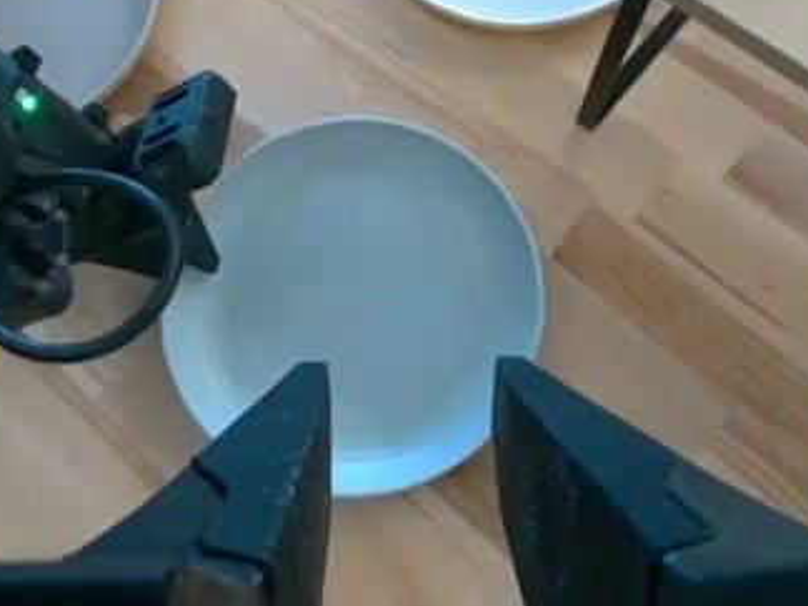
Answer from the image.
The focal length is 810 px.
the white plate at (x=381, y=279) ahead of fingertips along the approach axis (cm) = 31.5
